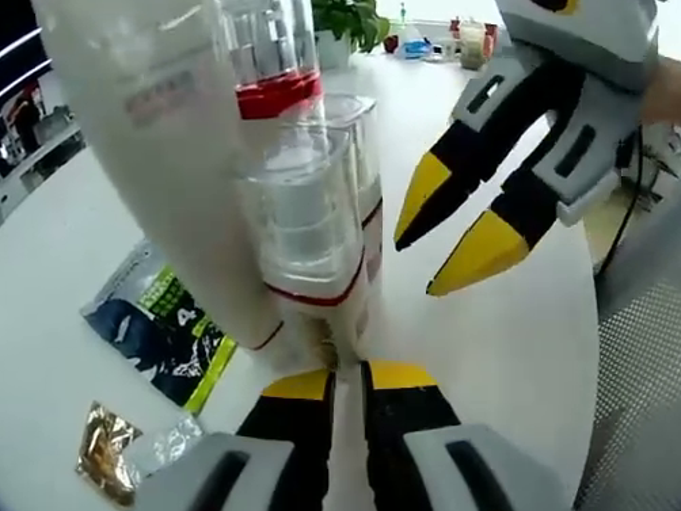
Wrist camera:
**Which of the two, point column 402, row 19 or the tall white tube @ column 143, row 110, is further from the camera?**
Point column 402, row 19 is deeper.

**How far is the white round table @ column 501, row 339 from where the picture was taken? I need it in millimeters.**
Looks like 145 millimeters.

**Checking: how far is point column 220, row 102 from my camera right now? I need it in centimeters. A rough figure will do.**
Close to 7 centimeters.

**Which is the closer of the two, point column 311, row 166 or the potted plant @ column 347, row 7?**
Point column 311, row 166 is closer.

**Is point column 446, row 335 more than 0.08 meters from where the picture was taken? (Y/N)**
Y

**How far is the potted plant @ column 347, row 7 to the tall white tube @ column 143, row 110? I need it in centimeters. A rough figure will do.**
Roughly 81 centimeters in a straight line.

